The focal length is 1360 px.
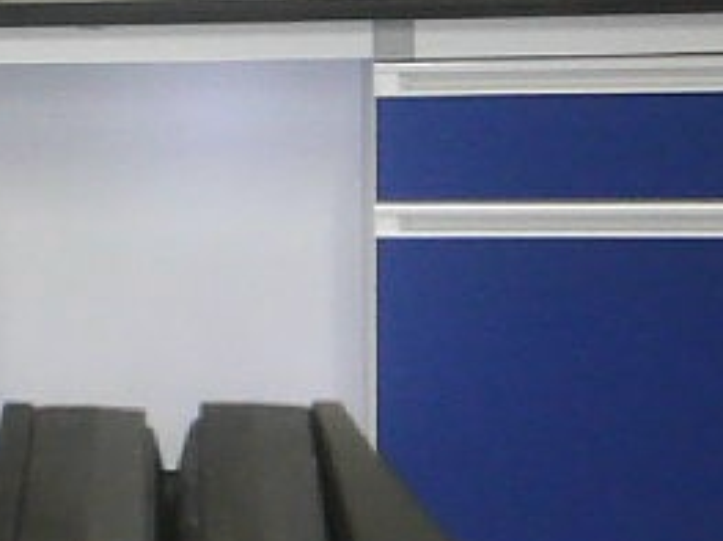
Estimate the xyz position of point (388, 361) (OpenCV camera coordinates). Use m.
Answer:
(0.026, 0.093, 1.430)

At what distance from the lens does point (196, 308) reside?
1791 mm

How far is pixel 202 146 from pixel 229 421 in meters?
1.613

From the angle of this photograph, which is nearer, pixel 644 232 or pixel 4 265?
pixel 644 232

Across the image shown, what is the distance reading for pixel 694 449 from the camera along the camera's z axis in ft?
4.770

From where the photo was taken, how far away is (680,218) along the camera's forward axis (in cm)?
136.4

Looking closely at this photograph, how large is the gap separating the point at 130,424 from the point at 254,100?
1.591 metres

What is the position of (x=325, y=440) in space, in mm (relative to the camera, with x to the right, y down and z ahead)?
(-3, 13, 110)

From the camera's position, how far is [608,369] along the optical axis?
4.671 feet

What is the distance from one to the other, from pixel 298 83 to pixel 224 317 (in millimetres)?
334

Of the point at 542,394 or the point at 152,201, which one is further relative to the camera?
the point at 152,201

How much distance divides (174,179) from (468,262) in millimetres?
490

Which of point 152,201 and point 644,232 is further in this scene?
point 152,201

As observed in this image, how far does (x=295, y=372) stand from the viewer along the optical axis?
1825mm

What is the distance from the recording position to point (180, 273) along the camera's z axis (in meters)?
1.770

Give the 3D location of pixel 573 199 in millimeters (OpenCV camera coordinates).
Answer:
(202, -70, 1358)

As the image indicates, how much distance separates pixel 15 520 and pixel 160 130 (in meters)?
1.626

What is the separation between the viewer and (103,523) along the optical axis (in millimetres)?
95

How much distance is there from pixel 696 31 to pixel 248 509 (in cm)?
125.4

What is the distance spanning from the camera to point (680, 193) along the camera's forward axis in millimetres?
1355

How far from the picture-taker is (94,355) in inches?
71.62
